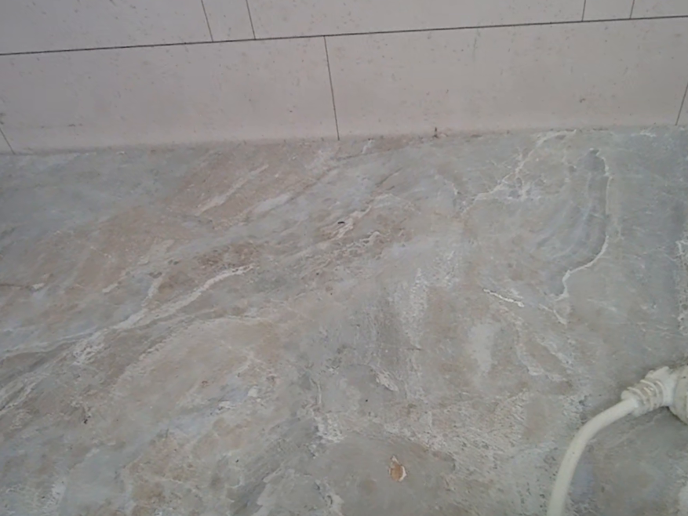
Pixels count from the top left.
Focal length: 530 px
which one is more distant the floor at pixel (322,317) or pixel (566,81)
Pixel (566,81) is further.
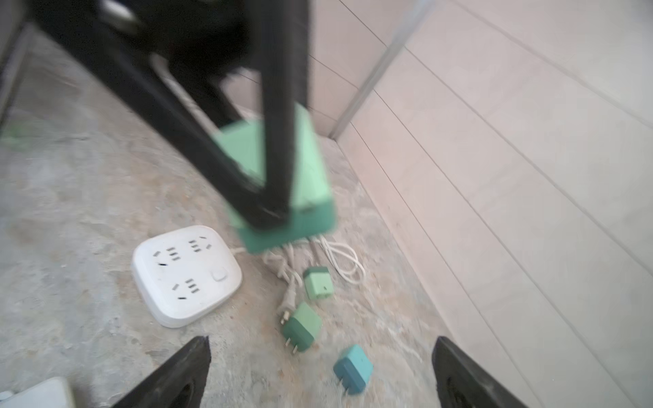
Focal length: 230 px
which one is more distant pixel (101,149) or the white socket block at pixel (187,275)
Pixel (101,149) is further.
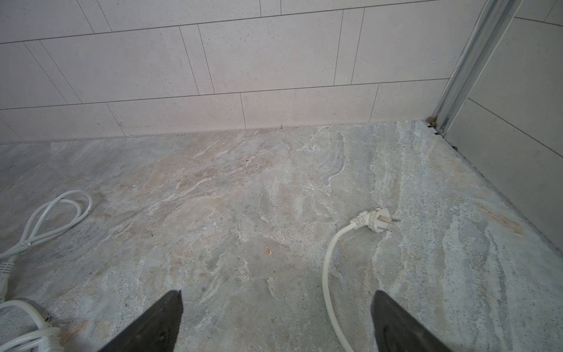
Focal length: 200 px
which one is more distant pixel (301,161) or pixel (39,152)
Pixel (39,152) is further.
